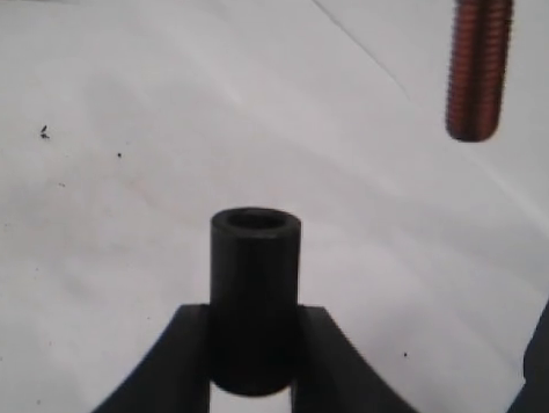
What's the range from the camera to pixel (268, 180)? Measure in centimeters. Reply in plain English.
=> Seen from the camera, pixel (268, 180) lies at a depth of 40.9 centimetres.
Report the depth value at pixel (439, 13). Measure in centimeters. Reply in plain English.
=> Pixel (439, 13) sits 71.2 centimetres from the camera.
How long would a straight line from pixel (439, 13) to pixel (291, 363) be? Measure in centimeters. Reply in plain English.
=> Measured point to point, pixel (439, 13) and pixel (291, 363) are 68.6 centimetres apart.
Let me know the depth of pixel (477, 376). Measure in centimeters. Reply in plain English.
=> The z-distance from the camera to pixel (477, 376) is 38.3 centimetres.
What is the distance between the camera and pixel (240, 114)? Measure in centimeters. Reply in plain English.
=> The distance from the camera to pixel (240, 114) is 45.7 centimetres.
